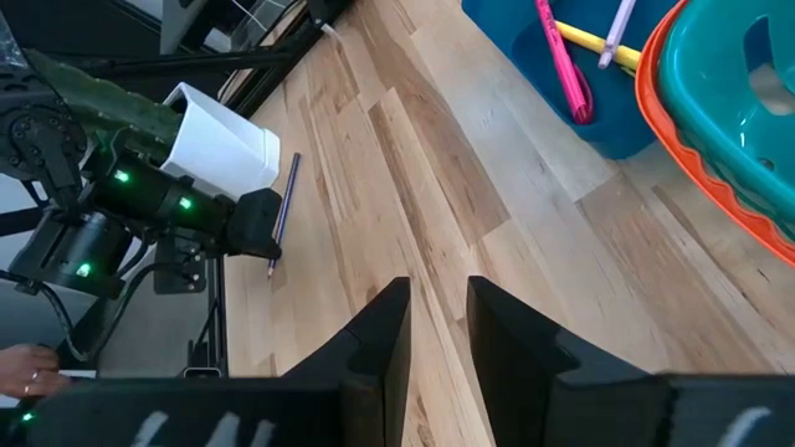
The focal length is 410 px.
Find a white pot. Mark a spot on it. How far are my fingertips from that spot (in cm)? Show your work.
Where the fingertips would meet: pixel (444, 293), depth: about 10.9 cm
White pot: pixel (222, 137), depth: about 51.1 cm
Forward = object depth - fingertip depth = 51.1 - 10.9 = 40.2 cm
Right of the fingertips: about -24.2 cm
Down from the fingertips: about -13.0 cm
Straight-line distance = sqrt(forward^2 + right^2 + down^2) = sqrt(40.2^2 + (-24.2)^2 + (-13.0)^2) = 48.7 cm
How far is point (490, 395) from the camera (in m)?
0.09
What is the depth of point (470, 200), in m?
0.35
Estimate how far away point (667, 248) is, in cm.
24.6
